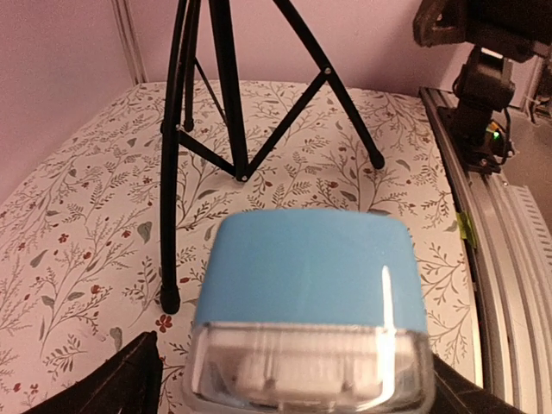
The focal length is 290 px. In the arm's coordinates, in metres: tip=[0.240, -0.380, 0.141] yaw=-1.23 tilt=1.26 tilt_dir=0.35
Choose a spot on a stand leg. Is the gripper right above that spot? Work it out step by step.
Stand leg: at (221, 19)
Spot straight below the gripper: (284, 402)
Gap right in the image ≈ -0.043 m
Gap up in the image ≈ 0.242 m
Image right, in the arm's axes = (cos(yaw), sin(yaw)) = (cos(-1.23), sin(-1.23)) = (0.334, -0.942)
Image up, in the arm's axes = (-sin(yaw), cos(yaw)) = (0.942, 0.334)
Move = gap right · image right + gap up · image up = -0.043 · (0.334, -0.942) + 0.242 · (0.942, 0.334) = (0.214, 0.121) m
Target = tip + move = (0.240, -0.380) + (0.214, 0.121) = (0.454, -0.259) m
Length of the move = √(0.214² + 0.121²) = 0.246 m
Lined up (within 0.02 m)? 0.246 ≥ 0.02, so no
